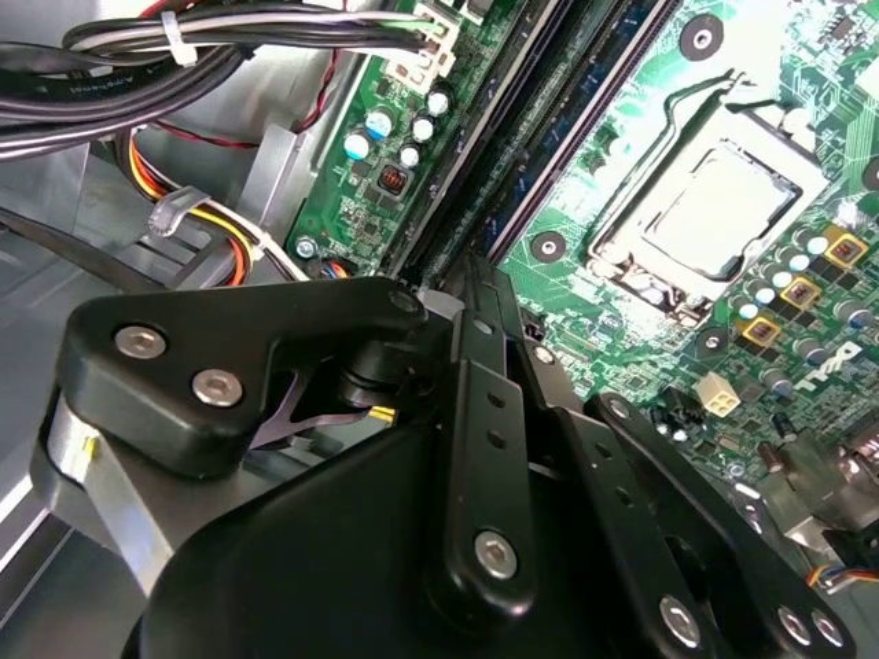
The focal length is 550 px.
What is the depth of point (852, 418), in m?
0.221
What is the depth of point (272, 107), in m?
0.183
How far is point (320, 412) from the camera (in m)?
0.114
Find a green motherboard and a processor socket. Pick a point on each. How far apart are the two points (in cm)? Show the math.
Green motherboard: at (804, 55), depth ≈ 15.3 cm
Processor socket: at (724, 181), depth ≈ 16.9 cm
Difference in the image plane ≈ 3.5 cm
Depth difference = 16.9 − 15.3 = 1.6 cm
Distance = √(difference in the image plane² + depth difference²) = √(3.5² + 1.6²) = 3.8 cm
